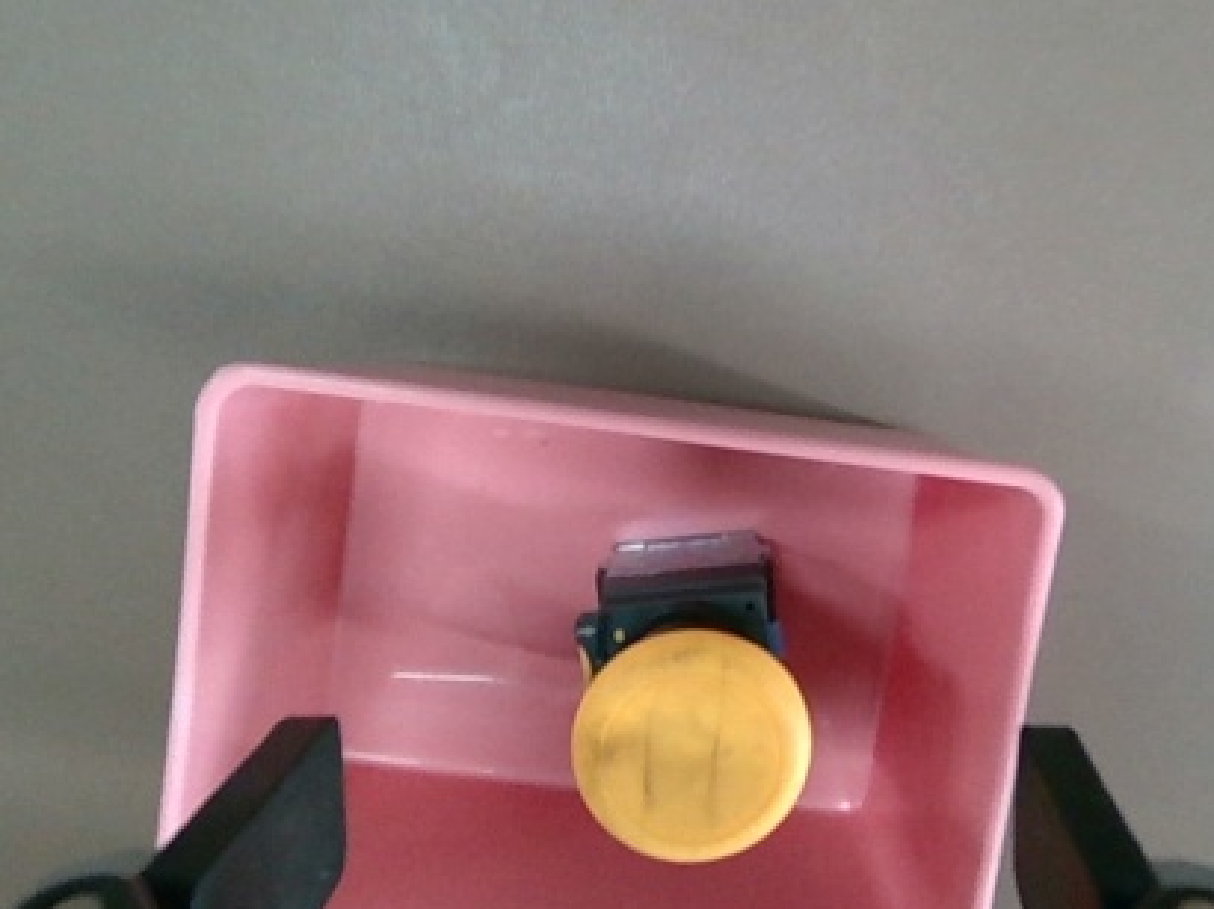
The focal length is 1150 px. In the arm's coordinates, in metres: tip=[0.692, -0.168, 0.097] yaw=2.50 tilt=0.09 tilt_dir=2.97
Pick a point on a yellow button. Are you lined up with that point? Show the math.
Yellow button: pixel (694, 718)
Spot straight below the gripper: (686, 702)
Offset right in the image ≈ 0.001 m
Offset up in the image ≈ -0.003 m
Image right, in the arm's axes = (cos(yaw), sin(yaw)) = (cos(2.50), sin(2.50)) = (-0.801, 0.598)
Image up, in the arm's axes = (-sin(yaw), cos(yaw)) = (-0.598, -0.801)
Move = offset right × image right + offset up × image up = 0.001 × (-0.801, 0.598) + (-0.003) × (-0.598, -0.801) = (0.001, 0.003) m
Target = tip + move = (0.692, -0.168) + (0.001, 0.003) = (0.693, -0.165) m
Distance to move = √(0.001² + 0.003²) = 0.003 m
Lined up (within 0.02 m)? 0.003 < 0.02, so yes
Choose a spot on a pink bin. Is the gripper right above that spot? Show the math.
Pink bin: pixel (398, 537)
Spot straight below the gripper: (686, 702)
Offset right in the image ≈ -0.062 m
Offset up in the image ≈ 0.008 m
Image right, in the arm's axes = (cos(yaw), sin(yaw)) = (cos(2.50), sin(2.50)) = (-0.801, 0.598)
Image up, in the arm's axes = (-sin(yaw), cos(yaw)) = (-0.598, -0.801)
Move = offset right × image right + offset up × image up = -0.062 × (-0.801, 0.598) + 0.008 × (-0.598, -0.801) = (0.045, -0.043) m
Target = tip + move = (0.692, -0.168) + (0.045, -0.043) = (0.737, -0.211) m
Distance to move = √(0.045² + (-0.043)²) = 0.062 m
Lined up (within 0.02 m)? 0.062 ≥ 0.02, so no
